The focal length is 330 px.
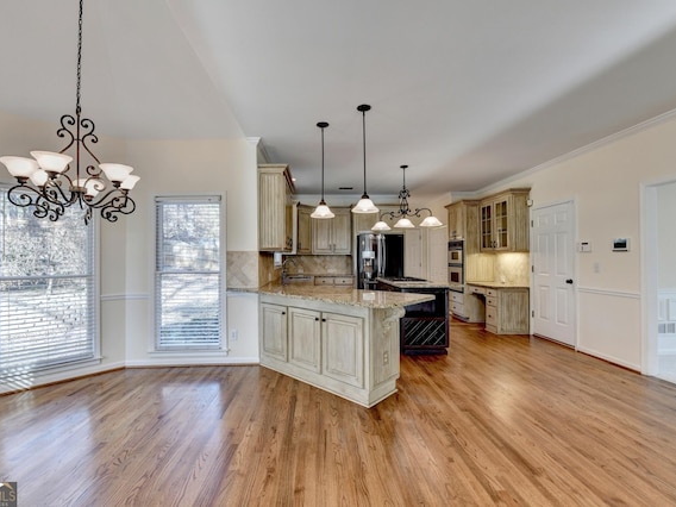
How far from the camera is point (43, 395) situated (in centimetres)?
301

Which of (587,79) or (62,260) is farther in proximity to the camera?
(62,260)

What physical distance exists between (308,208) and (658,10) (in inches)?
209

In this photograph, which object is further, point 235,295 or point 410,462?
point 235,295

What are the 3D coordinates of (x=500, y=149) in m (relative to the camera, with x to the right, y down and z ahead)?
(2.11, -1.36, 4.44)

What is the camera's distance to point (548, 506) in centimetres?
176

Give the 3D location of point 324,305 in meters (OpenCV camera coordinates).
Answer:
(-0.14, 0.50, 3.17)

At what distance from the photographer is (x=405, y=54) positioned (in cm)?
232

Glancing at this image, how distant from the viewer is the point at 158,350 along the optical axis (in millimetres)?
3767

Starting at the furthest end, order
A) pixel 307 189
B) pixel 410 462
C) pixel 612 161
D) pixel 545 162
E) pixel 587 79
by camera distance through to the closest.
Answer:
pixel 307 189 > pixel 545 162 > pixel 612 161 > pixel 587 79 > pixel 410 462

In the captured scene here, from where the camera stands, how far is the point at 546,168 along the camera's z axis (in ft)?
17.2

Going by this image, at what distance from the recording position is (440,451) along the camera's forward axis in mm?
2223

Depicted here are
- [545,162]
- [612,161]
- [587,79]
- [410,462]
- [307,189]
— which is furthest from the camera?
[307,189]

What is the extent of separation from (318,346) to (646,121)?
13.5 ft

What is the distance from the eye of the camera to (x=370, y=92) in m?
2.85

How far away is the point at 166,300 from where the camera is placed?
3.79 meters

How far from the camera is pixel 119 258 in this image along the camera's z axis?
371cm

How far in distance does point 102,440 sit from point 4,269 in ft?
6.81

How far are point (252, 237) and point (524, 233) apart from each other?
176 inches

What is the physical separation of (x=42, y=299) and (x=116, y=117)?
2.00 metres

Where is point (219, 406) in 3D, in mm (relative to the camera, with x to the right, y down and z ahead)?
(-1022, 1312, 2801)

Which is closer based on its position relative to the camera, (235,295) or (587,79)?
(587,79)

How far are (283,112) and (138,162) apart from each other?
76.1 inches
